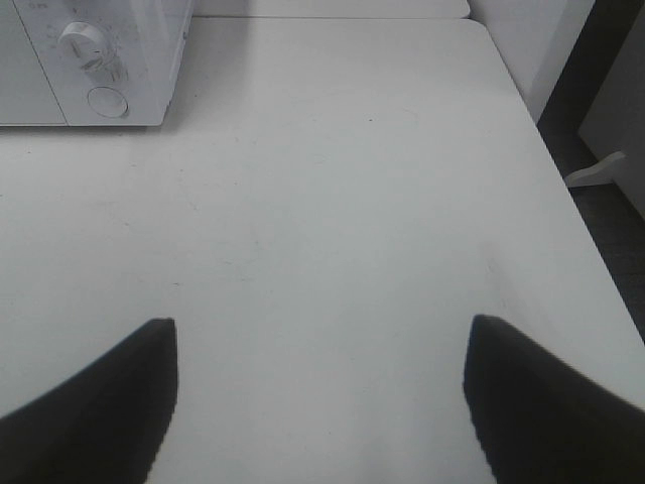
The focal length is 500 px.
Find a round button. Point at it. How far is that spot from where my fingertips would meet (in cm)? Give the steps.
Where the fingertips would meet: at (323, 353), depth: about 12.0 cm
Round button: at (108, 103), depth: about 48.5 cm
Ahead = object depth - fingertip depth = 48.5 - 12.0 = 36.5 cm
Right of the fingertips: about -20.5 cm
Down from the fingertips: about -14.5 cm
Distance = sqrt(ahead^2 + right^2 + down^2) = sqrt(36.5^2 + (-20.5)^2 + (-14.5)^2) = 44.3 cm
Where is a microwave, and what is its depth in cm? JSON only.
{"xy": [88, 63], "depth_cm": 43.3}
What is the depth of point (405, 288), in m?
0.41
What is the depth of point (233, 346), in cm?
37.8
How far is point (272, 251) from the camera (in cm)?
43.5
